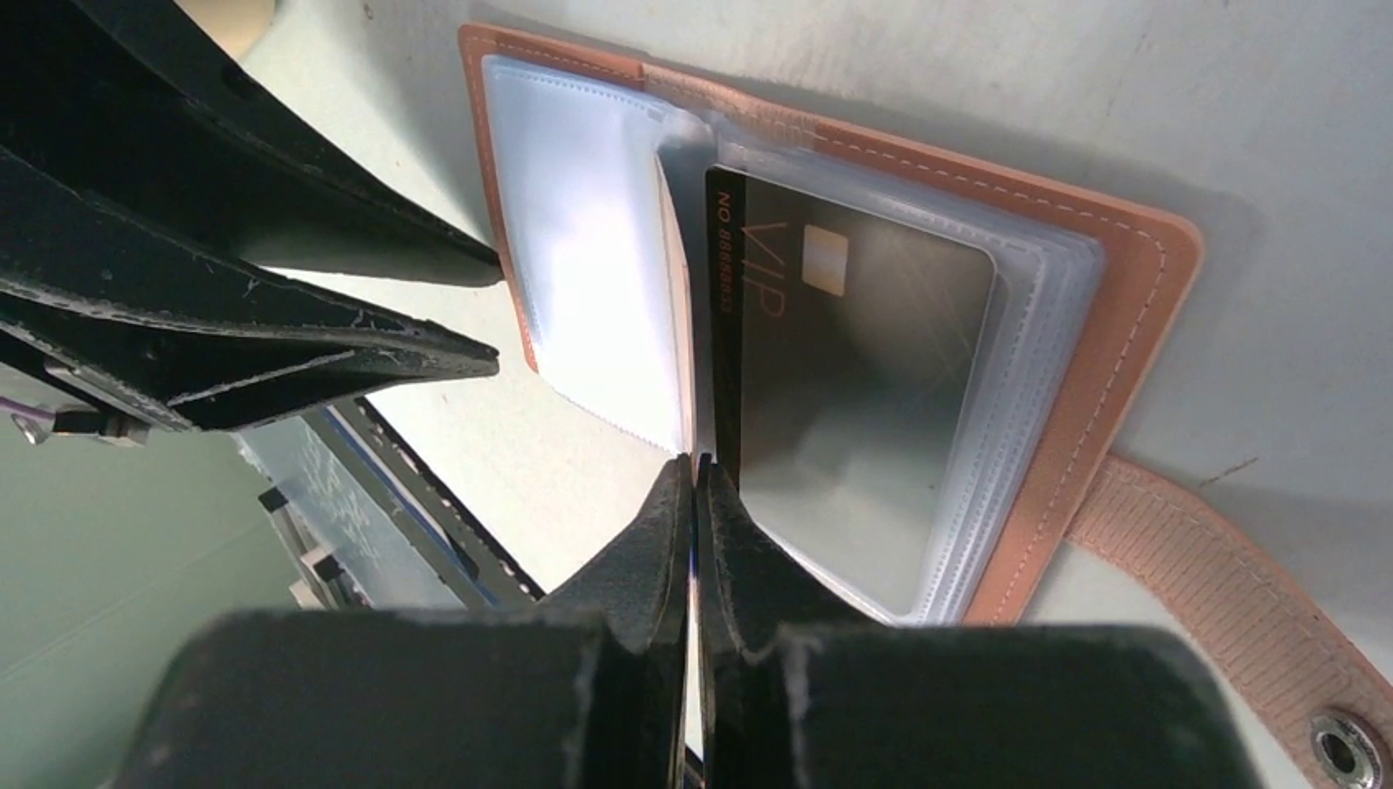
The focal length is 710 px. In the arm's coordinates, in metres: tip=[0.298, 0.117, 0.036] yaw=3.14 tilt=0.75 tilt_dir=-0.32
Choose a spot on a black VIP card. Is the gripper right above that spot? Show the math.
Black VIP card: at (848, 295)
Going straight down, the gripper lands at: (751, 429)
Offset right in the image: about 0.018 m
Offset up in the image: about 0.042 m
Image right, in the arm's axes = (cos(yaw), sin(yaw)) = (cos(3.14), sin(3.14)) = (-1.000, 0.002)
Image up, in the arm's axes = (-sin(yaw), cos(yaw)) = (-0.002, -1.000)
Move = offset right * image right + offset up * image up = 0.018 * (-1.000, 0.002) + 0.042 * (-0.002, -1.000) = (-0.018, -0.042) m
New position = tip + move = (0.298, 0.117) + (-0.018, -0.042) = (0.280, 0.075) m
Length of the move = sqrt((-0.018)^2 + (-0.042)^2) = 0.046 m
Lined up (within 0.02 m)? 0.046 >= 0.02, so no
